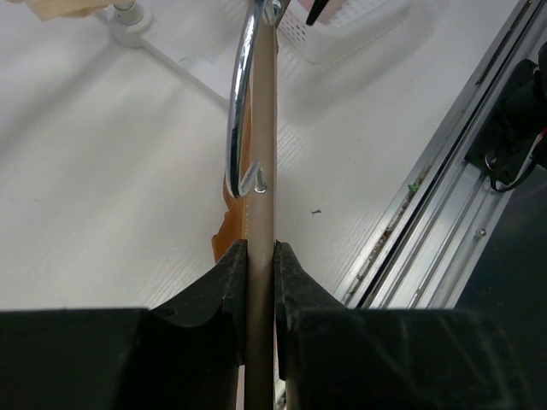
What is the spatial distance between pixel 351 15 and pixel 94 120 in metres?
0.382

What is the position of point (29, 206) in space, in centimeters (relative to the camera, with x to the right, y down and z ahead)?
(-27.6, -0.4, 37.1)

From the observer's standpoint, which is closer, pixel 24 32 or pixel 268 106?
pixel 268 106

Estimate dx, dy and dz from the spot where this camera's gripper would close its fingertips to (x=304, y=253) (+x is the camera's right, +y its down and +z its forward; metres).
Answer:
(0.040, 0.035, 0.248)

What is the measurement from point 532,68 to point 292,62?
36.1 centimetres

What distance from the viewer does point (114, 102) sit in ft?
1.349

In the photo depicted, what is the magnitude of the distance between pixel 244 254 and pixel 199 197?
285 mm

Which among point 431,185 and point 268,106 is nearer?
point 268,106

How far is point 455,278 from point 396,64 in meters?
0.306

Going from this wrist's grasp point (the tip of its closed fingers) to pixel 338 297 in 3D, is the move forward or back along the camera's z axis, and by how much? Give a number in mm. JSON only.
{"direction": "forward", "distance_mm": 244}

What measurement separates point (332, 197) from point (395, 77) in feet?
0.678

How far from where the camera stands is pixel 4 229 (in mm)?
362

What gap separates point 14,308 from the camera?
13.62 inches

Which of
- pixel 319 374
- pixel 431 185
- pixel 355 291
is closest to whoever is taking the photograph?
pixel 319 374

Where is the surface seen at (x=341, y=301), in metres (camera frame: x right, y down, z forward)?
(0.077, 0.108, 0.394)

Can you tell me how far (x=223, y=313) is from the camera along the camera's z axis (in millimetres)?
78

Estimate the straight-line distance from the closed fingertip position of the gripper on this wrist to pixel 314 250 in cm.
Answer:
25.7

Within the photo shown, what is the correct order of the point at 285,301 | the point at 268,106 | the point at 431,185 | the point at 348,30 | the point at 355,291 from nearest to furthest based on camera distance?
the point at 285,301 < the point at 268,106 < the point at 348,30 < the point at 355,291 < the point at 431,185

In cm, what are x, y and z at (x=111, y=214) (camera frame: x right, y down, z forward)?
(-18.8, 0.6, 38.0)

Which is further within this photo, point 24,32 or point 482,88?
point 482,88

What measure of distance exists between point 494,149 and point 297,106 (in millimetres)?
275

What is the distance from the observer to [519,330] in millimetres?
405

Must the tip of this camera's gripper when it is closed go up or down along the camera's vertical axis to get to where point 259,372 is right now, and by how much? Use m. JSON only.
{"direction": "down", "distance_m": 0.039}

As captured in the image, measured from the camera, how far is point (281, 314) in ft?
0.242

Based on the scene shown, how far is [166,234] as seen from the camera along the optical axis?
0.383 m

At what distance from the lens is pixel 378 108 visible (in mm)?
456

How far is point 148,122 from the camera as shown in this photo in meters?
0.411
